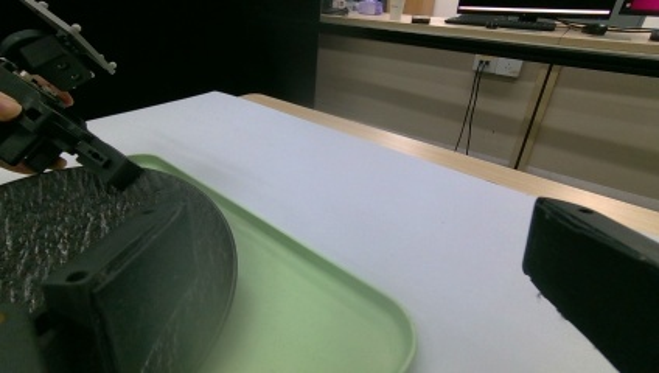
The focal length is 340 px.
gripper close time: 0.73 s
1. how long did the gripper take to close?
The gripper took 0.73 s to close.
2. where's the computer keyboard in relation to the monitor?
The keyboard is on the desk in front of the monitor.
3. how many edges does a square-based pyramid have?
8 edges
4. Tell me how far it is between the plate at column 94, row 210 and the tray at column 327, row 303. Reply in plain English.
Somewhere around 19.7 cm.
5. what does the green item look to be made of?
It looks like smooth molded plastic.
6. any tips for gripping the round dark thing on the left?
Grip the rim, keep it level
